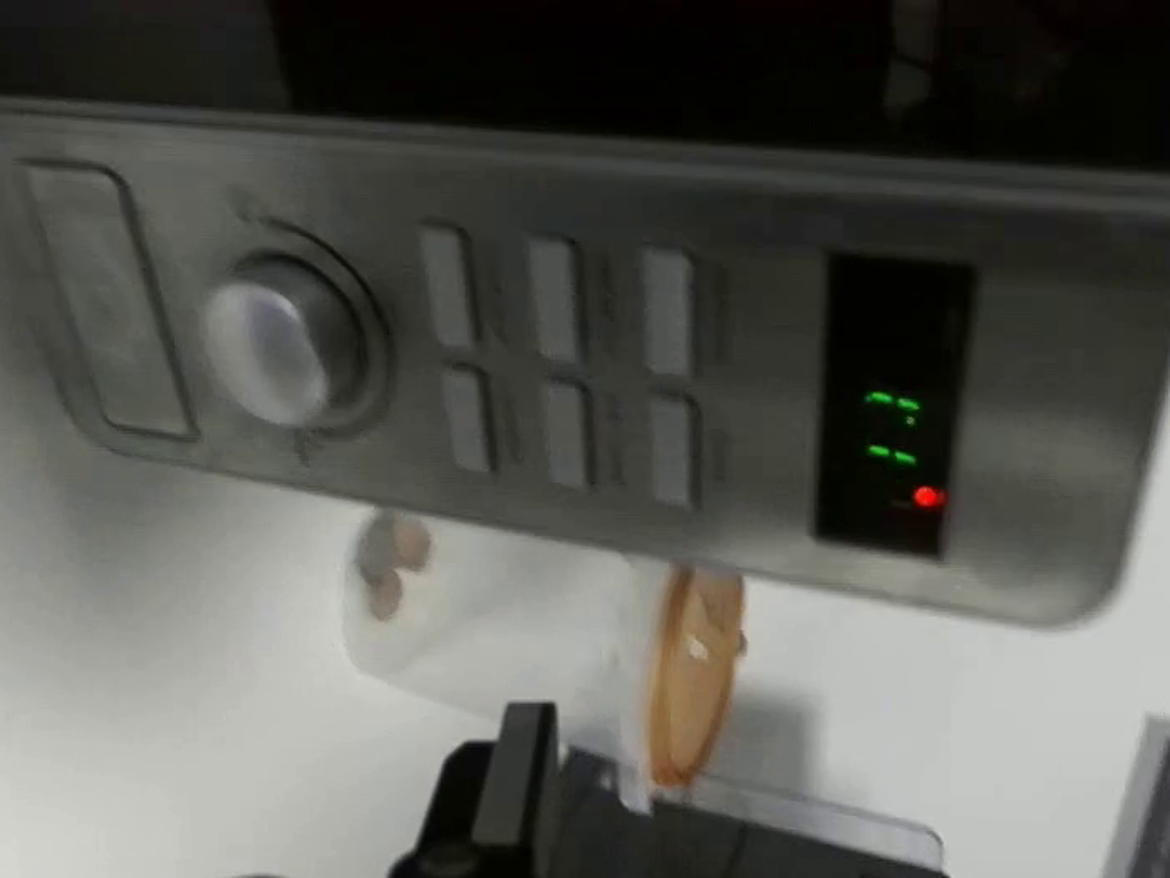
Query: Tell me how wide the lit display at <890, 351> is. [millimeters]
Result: 22 millimeters
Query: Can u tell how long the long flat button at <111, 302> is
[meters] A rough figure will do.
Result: 0.06 meters
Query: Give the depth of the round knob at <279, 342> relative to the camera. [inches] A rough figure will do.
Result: 9 inches
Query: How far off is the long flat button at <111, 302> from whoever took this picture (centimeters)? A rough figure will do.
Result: 25 centimeters
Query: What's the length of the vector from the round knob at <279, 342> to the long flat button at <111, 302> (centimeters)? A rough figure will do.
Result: 5 centimeters
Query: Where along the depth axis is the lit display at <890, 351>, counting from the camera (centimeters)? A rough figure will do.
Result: 20 centimeters
